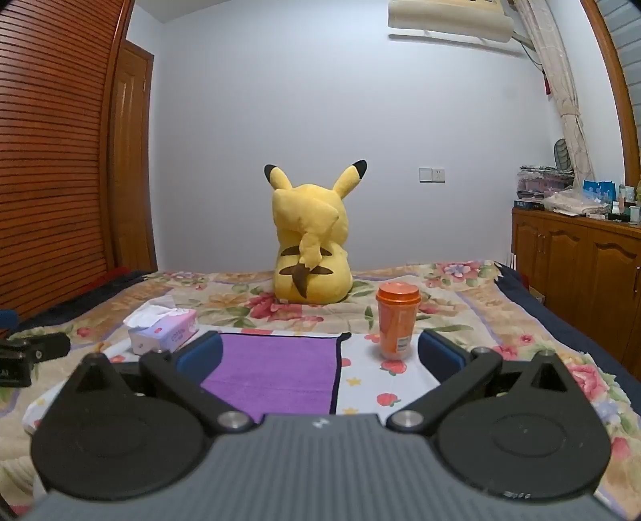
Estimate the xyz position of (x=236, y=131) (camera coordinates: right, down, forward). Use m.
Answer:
(-0.575, -0.882, 1.788)

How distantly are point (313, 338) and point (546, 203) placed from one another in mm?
1544

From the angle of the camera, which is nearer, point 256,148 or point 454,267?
point 454,267

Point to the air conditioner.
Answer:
(448, 20)

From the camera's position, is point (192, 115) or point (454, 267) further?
point (192, 115)

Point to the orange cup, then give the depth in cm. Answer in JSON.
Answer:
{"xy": [396, 325], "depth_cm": 50.6}

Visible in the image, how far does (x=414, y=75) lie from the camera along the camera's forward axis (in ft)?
5.24

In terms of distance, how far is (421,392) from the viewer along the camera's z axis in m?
0.42

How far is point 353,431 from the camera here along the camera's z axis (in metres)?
0.05

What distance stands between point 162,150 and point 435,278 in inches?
79.09

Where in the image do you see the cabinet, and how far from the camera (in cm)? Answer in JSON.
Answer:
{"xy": [577, 256], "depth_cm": 102.8}

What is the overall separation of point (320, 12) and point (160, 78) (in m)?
1.31

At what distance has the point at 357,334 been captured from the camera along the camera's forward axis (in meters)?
0.65

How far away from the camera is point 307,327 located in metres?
0.73

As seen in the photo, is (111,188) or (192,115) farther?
(192,115)

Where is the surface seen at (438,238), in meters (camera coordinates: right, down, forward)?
(0.751, -0.160, 1.825)

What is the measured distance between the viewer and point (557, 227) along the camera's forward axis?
1192mm

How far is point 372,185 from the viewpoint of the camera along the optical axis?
1.80m

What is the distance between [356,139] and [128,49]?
1798mm

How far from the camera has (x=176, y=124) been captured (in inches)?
71.04
